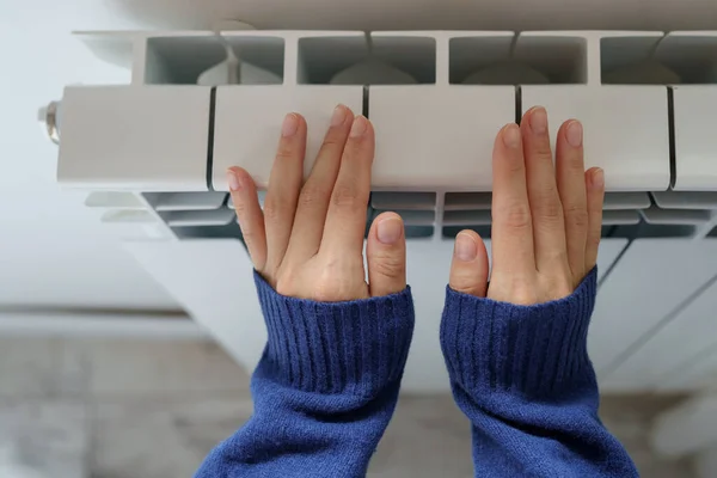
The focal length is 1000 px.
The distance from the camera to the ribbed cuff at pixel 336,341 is 54.5cm.
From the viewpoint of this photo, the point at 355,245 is 53.5cm away.
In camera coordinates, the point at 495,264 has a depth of 53.3cm.
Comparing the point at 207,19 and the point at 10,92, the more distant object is the point at 10,92.
